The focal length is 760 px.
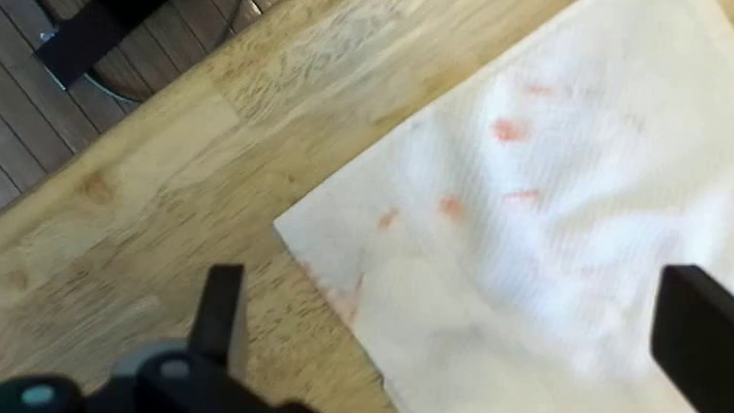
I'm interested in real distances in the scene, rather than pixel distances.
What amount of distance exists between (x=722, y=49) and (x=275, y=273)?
282 millimetres

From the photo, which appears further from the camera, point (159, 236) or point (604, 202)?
point (604, 202)

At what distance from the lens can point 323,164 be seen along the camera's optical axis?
1.392 feet

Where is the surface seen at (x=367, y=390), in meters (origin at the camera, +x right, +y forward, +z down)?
(0.000, 0.450, 0.109)

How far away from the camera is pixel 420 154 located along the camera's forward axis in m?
0.43

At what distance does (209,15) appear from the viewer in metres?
1.30

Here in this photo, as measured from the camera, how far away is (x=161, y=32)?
1.29m

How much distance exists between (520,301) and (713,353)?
30.7 centimetres

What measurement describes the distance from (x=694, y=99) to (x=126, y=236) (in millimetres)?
329

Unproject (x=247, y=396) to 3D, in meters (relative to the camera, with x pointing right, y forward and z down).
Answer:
(-0.017, 0.105, 0.026)

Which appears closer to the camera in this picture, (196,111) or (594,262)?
(196,111)

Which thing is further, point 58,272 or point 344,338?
point 344,338

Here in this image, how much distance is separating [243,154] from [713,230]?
0.28 metres

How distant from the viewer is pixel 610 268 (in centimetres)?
45.1

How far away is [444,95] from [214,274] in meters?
0.30

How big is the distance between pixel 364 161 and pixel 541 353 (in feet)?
0.50

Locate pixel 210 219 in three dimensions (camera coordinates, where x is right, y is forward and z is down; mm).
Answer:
(-88, 420, 7)

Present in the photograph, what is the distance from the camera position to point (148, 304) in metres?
0.42

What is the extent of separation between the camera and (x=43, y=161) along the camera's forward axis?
1289 mm

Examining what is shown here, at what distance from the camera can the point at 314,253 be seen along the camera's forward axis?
0.43 metres

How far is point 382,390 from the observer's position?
0.45 meters
